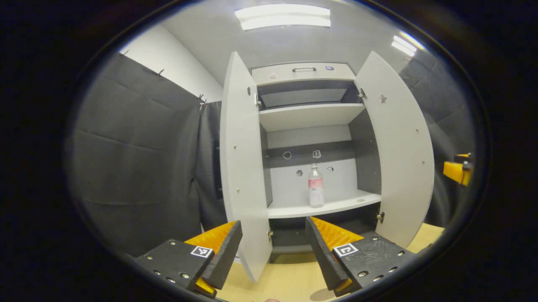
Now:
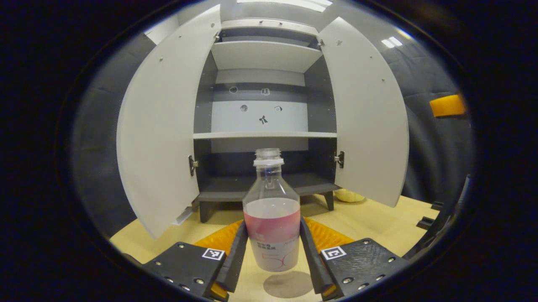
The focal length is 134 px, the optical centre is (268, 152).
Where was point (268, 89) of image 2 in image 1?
[319, 151]
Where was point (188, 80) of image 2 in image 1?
[256, 176]
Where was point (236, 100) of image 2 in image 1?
[291, 165]
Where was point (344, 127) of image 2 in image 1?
[386, 192]
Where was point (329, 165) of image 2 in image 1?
[373, 218]
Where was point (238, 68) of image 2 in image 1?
[286, 130]
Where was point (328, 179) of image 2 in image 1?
[372, 229]
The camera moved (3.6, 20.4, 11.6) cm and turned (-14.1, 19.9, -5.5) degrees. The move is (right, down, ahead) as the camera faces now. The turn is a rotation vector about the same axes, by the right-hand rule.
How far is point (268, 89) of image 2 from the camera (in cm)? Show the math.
Same point in image 1: (319, 151)
Lens distortion: too large to triangulate
Depth ≈ 66.8 cm
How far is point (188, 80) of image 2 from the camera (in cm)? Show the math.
Same point in image 1: (256, 176)
Lens distortion: too large to triangulate
Depth ≈ 27.3 cm
